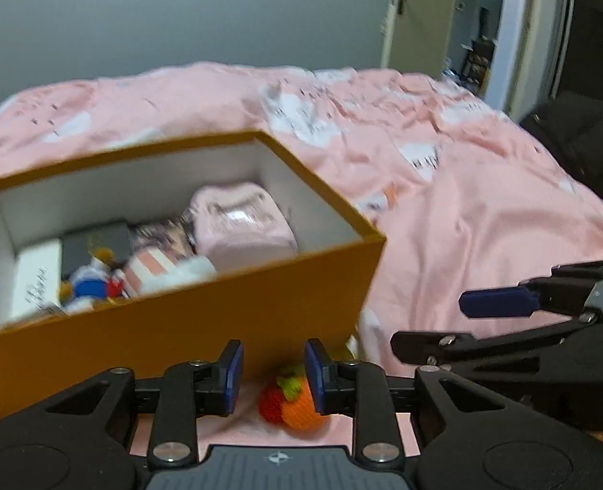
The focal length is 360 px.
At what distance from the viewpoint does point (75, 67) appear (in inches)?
56.97

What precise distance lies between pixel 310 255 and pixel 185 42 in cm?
192.1

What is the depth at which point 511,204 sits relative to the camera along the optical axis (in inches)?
11.86

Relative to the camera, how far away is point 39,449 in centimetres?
4.5

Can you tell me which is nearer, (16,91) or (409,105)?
(409,105)

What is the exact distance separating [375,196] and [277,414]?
12.09 inches

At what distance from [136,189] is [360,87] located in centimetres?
88.7

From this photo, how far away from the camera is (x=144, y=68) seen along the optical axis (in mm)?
1627

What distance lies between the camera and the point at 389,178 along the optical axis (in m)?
0.49

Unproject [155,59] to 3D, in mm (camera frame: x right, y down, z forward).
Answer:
(-769, -1016, 1629)

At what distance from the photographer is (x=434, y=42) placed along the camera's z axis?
2016 millimetres

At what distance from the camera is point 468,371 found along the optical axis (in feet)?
0.37

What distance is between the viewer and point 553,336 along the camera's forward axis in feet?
0.34

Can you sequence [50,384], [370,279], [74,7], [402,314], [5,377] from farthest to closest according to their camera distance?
[74,7]
[402,314]
[370,279]
[50,384]
[5,377]

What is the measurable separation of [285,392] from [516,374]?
0.572 feet

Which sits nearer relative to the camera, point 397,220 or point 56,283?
point 56,283

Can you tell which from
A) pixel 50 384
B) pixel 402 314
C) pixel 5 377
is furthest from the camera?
pixel 402 314

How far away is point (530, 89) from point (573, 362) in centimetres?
231.1

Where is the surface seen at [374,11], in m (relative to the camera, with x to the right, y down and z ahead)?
(0.465, -1.422, 1.807)

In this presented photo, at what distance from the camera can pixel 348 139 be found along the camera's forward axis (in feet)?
2.02

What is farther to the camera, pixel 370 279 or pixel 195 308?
pixel 370 279

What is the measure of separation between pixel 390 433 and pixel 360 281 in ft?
0.59

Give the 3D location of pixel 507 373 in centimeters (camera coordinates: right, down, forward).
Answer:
(6.7, 4.0, 9.6)
